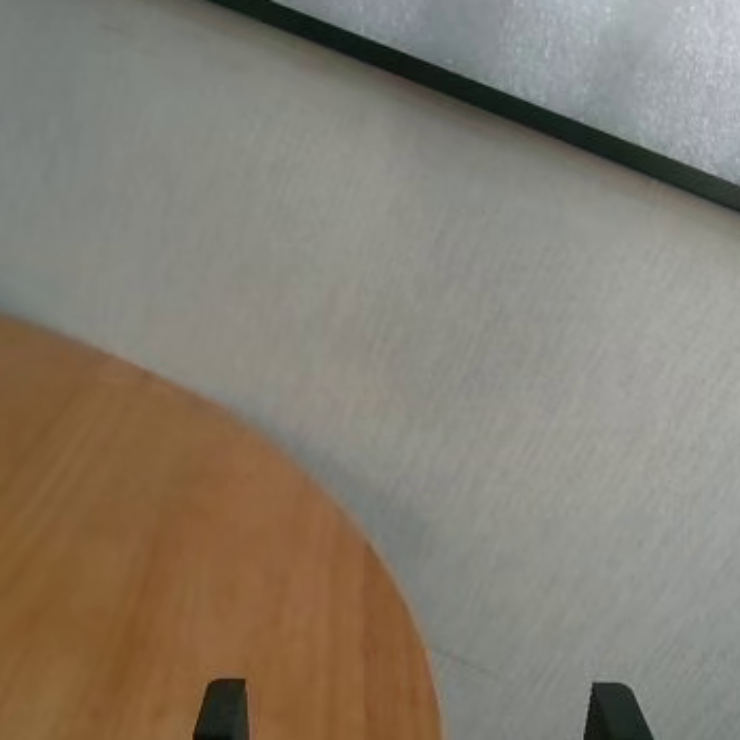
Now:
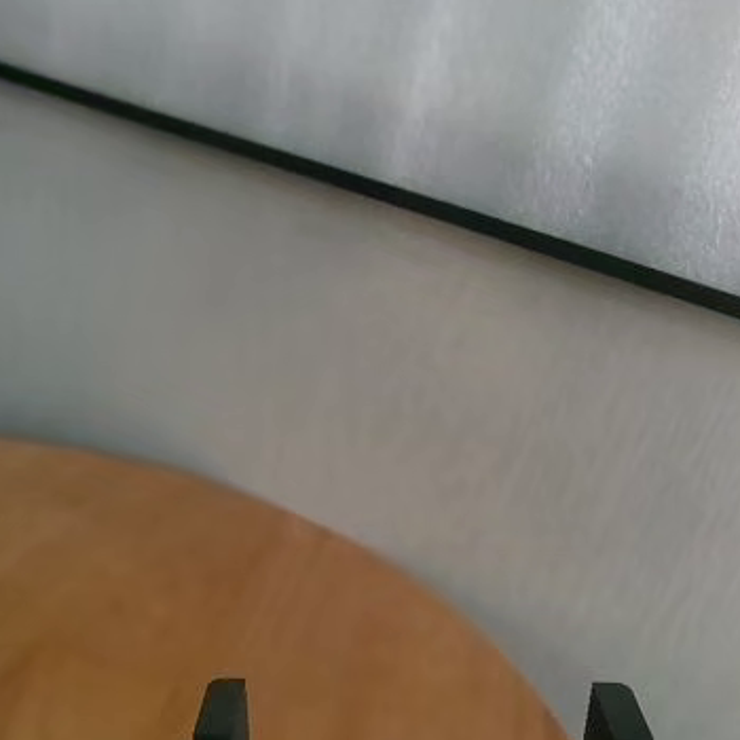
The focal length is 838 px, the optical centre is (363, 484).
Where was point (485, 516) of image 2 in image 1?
[312, 356]
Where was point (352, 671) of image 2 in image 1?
[165, 510]
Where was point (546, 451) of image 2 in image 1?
[374, 285]
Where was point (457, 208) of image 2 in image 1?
[276, 5]
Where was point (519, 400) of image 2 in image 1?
[345, 230]
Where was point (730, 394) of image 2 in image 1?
[556, 225]
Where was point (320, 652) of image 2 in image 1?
[132, 492]
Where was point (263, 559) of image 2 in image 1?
[74, 400]
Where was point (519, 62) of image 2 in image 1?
out of view
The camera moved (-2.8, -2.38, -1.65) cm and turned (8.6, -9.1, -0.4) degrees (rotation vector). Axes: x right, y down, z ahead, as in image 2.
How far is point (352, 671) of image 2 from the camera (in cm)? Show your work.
Same point in image 1: (165, 510)
Lens distortion: small
Without the rotation = (165, 510) rotated by (-8.6, 9.1, 0.4) degrees = (299, 635)
Shift in x = 299 - 352 = -53 px
Pixels from centre = 299 - 363 = -64 px
Depth = (focal length * move right - pixels from centre * move ahead) / shift = (838 * (-2.8) - (-64) * (-1.65)) / (-53) = (-2346.4 - 105.6) / (-53) = -2452 / (-53) = 46.3 cm
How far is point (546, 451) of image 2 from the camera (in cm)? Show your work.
Same point in image 1: (374, 285)
Lens distortion: small
Without the rotation = (374, 285) rotated by (-8.6, 9.1, 0.4) degrees = (508, 413)
Shift in x = 508 - 546 = -38 px
Pixels from centre = 508 - 363 = 145 px
Depth = (focal length * move right - pixels from centre * move ahead) / shift = (838 * (-2.8) - 145 * (-1.65)) / (-38) = (-2346.4 - (-239.25)) / (-38) = -2107.15 / (-38) = 55.5 cm
